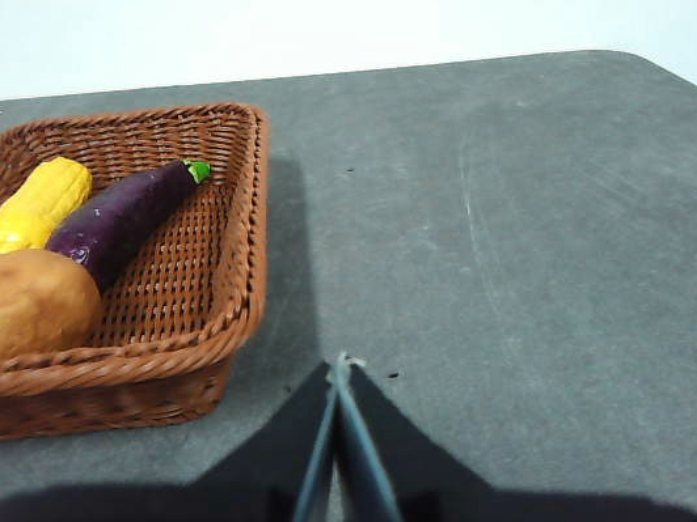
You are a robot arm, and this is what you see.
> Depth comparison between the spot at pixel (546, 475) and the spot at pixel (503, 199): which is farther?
the spot at pixel (503, 199)
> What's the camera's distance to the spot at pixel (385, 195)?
0.450 m
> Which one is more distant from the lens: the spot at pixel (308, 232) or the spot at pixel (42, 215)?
the spot at pixel (308, 232)
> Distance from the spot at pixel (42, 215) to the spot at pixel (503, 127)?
0.391 m
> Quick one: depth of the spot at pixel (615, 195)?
0.430 m
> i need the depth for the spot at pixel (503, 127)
0.546 m
